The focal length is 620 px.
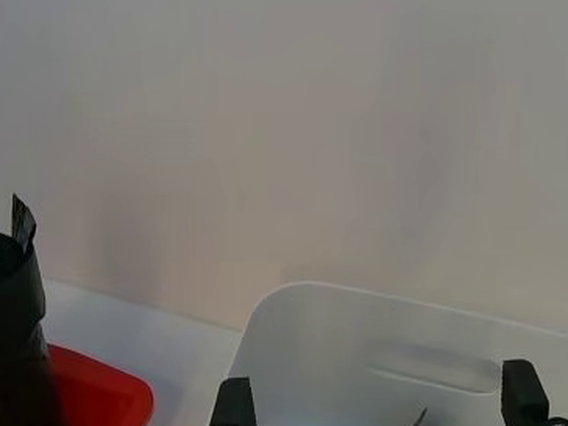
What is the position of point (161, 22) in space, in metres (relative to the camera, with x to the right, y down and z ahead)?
(-0.058, -0.091, 0.299)

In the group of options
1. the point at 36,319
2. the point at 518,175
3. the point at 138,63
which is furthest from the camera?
the point at 138,63

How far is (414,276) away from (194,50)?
0.18m

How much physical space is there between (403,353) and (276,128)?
5.55 inches

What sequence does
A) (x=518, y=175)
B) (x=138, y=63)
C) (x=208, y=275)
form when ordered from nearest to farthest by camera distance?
(x=518, y=175), (x=138, y=63), (x=208, y=275)

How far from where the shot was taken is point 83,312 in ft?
1.46

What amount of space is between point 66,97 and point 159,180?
0.07m

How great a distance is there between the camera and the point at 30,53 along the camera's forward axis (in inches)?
13.15

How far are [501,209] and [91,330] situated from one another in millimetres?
285

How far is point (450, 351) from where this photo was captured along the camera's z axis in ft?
1.08

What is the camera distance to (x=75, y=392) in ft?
1.05

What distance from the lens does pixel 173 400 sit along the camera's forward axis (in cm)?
39.8

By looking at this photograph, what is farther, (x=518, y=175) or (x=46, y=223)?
(x=46, y=223)

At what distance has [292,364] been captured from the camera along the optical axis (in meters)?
0.34

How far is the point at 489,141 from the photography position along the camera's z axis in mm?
287

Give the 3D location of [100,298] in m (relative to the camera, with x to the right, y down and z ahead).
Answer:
(-0.127, 0.060, 0.454)

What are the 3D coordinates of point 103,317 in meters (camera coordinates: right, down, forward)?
(-0.122, 0.072, 0.445)

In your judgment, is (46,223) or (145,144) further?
(46,223)

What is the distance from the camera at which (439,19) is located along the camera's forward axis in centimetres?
25.6

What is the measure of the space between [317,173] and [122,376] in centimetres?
14.1

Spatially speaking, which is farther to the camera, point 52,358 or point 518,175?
point 52,358

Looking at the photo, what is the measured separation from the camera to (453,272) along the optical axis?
13.67 inches

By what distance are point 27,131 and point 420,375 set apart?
0.27 metres
